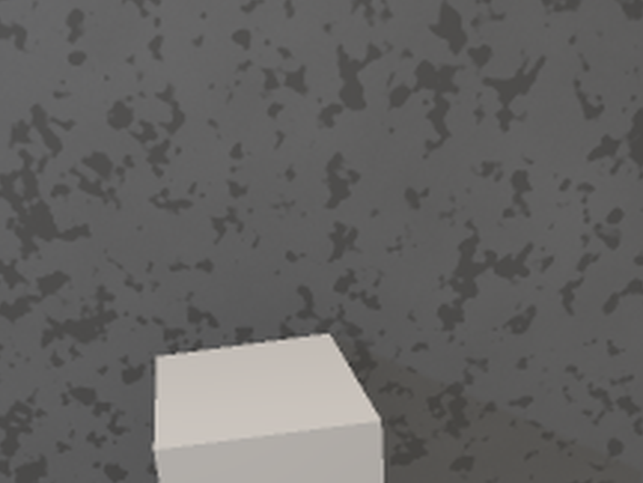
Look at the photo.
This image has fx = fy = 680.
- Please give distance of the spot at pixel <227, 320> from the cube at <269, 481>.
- They're about 1.6 in apart.
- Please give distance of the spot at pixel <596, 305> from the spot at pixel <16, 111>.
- They're about 5.1 in apart.
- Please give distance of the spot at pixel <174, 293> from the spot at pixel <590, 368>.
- They're about 3.7 in apart.
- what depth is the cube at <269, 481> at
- Roughly 4.5 in.
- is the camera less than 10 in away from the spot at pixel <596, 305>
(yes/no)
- yes
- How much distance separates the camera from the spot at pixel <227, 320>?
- About 5.7 in from the camera.
